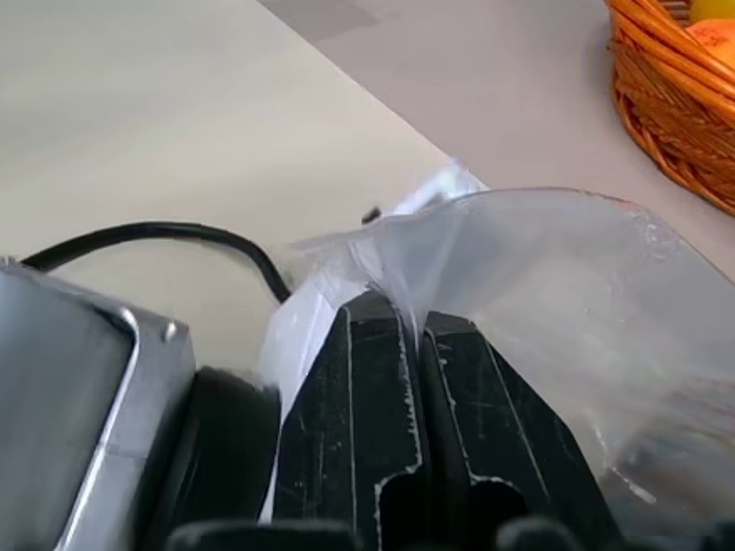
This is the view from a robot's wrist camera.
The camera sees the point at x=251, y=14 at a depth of 14 in.
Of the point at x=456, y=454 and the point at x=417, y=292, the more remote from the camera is the point at x=417, y=292.
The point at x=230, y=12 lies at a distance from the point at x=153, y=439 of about 12 in.
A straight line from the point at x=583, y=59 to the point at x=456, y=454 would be 15 in long.
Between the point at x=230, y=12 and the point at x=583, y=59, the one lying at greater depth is the point at x=583, y=59.
